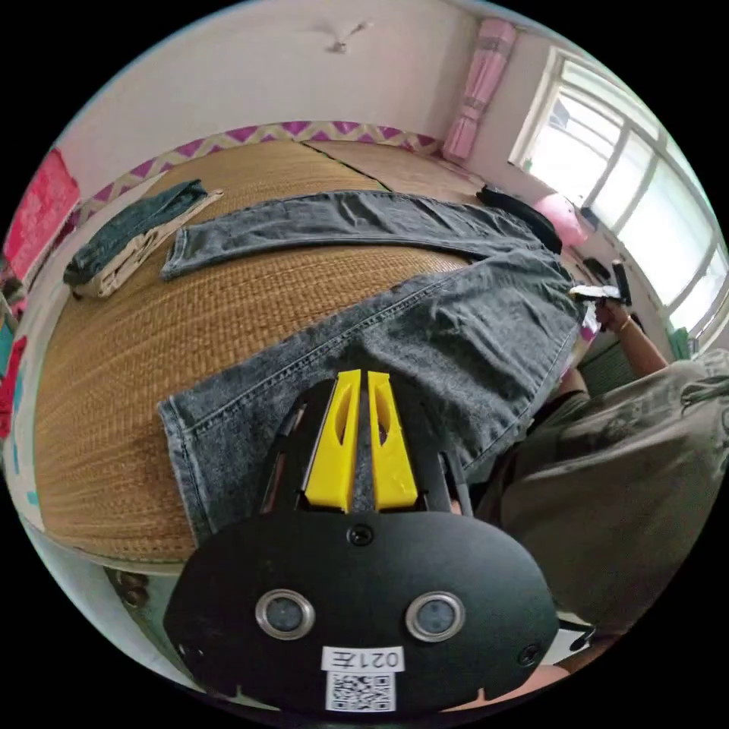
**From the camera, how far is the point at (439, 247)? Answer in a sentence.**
The point at (439, 247) appears at a camera distance of 479 millimetres.

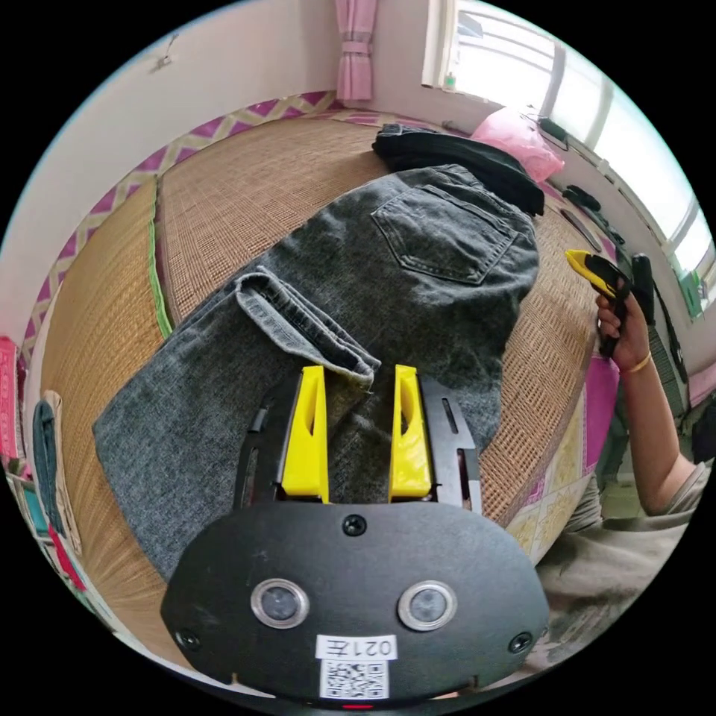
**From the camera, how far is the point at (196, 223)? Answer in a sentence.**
The point at (196, 223) appears at a camera distance of 391 millimetres.

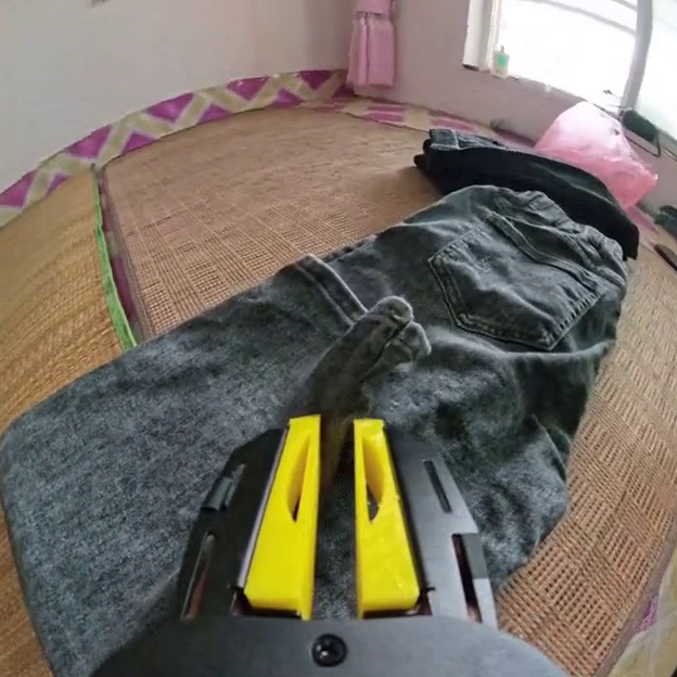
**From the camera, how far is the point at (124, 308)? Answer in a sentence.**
The point at (124, 308) appears at a camera distance of 438 millimetres.

